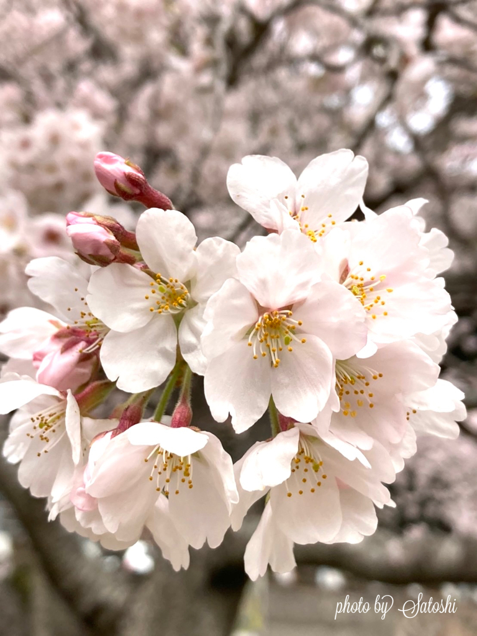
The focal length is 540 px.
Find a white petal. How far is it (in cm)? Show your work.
Pixel: (238, 387)
Edge pixels: (238, 342), (238, 431)
Size in pixels = 431 - 342 = 89 px
Physical size ≈ 1.6 cm
Depth = focal length × physical size / size in pixels = 540 × 1.6 / 89 = 9.7 cm
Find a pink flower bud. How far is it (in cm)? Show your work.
Pixel: (127, 181)
Edge pixels: (95, 159), (169, 209)
Size in pixels = √((169 - 95)² + (209 - 159)²) = 89 px
Physical size ≈ 1.7 cm
Depth = focal length × physical size / size in pixels = 540 × 1.7 / 89 = 10.3 cm
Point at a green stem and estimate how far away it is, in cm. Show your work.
Pixel: (168, 390)
Edge pixels: (156, 421), (181, 359)
Size in pixels = √((181 - 156)² + (421 - 359)²) = 67 px
Physical size ≈ 1.3 cm
Depth = focal length × physical size / size in pixels = 540 × 1.3 / 67 = 10.5 cm
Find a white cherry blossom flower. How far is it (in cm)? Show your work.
Pixel: (276, 333)
Edge pixels: (245, 428), (307, 240)
Size in pixels = √((307 - 245)² + (428 - 240)²) = 198 px
Physical size ≈ 3.4 cm
Depth = focal length × physical size / size in pixels = 540 × 3.4 / 198 = 9.3 cm
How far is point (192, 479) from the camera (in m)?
0.11
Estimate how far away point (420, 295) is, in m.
0.10
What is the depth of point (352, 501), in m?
0.11
